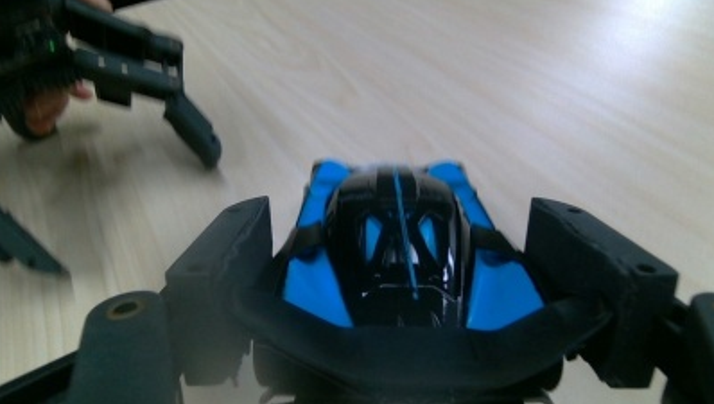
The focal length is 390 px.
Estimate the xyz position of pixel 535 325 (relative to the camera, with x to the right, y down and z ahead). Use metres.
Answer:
(0.029, 0.020, 0.062)

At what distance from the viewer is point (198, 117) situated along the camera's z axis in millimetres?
210

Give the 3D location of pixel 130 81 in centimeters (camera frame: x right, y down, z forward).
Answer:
(-11.3, -6.0, 19.5)

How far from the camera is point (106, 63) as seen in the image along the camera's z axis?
189mm

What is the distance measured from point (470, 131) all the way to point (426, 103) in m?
0.04

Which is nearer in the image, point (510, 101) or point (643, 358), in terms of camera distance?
point (643, 358)

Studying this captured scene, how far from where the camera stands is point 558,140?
0.22 meters

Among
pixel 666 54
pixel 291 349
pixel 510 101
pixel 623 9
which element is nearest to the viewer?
pixel 291 349

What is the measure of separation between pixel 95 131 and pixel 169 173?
8.1 cm

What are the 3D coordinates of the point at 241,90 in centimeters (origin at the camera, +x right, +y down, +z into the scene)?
(-8.4, -8.1, 28.5)

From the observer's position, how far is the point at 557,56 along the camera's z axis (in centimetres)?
28.5

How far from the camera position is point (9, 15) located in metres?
0.17

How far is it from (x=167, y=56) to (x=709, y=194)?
28.8 centimetres

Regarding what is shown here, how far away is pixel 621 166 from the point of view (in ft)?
0.68

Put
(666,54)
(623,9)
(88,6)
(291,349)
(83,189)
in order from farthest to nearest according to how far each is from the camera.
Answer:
(623,9) → (666,54) → (83,189) → (88,6) → (291,349)

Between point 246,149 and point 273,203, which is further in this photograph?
point 246,149

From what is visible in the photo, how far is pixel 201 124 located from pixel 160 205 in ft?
0.16

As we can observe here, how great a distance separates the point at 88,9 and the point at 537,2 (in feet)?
1.13

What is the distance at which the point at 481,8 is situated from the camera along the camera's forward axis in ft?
1.14

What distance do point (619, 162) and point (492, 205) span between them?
0.261ft

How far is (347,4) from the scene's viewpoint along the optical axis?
37.3 cm

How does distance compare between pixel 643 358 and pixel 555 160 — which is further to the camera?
pixel 555 160

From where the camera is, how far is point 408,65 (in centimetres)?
29.1
